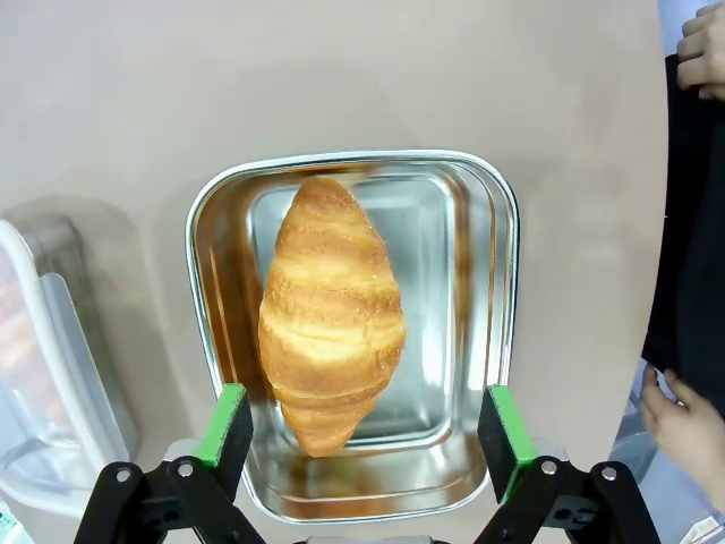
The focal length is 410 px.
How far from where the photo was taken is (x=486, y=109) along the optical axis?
18.7cm

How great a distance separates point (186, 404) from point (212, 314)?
10.6 centimetres

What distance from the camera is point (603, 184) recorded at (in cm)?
20.1

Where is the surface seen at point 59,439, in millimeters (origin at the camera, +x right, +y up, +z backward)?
(-230, -120, -233)

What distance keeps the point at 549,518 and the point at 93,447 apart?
0.21m

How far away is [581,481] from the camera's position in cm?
8.3

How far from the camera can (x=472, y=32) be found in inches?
6.85

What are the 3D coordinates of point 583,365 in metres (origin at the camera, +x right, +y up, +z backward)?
(0.144, -0.056, -0.238)

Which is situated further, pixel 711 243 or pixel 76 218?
pixel 711 243

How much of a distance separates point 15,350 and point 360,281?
19.4cm

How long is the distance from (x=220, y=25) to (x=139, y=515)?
204mm

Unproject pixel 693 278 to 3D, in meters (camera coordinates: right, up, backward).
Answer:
(0.277, 0.001, -0.264)

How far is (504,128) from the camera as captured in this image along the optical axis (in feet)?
0.62

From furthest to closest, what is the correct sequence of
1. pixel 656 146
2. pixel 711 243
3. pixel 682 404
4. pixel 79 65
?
pixel 682 404 → pixel 711 243 → pixel 656 146 → pixel 79 65

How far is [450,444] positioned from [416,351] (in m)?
0.06

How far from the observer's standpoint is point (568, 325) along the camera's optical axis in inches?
8.95

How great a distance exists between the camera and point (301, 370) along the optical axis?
170mm

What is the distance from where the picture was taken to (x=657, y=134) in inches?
7.50

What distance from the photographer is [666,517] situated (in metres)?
1.56

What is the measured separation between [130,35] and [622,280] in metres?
0.32

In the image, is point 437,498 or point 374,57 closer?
point 374,57

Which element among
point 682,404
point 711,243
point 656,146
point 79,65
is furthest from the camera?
point 682,404

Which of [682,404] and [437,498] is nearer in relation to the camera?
[437,498]
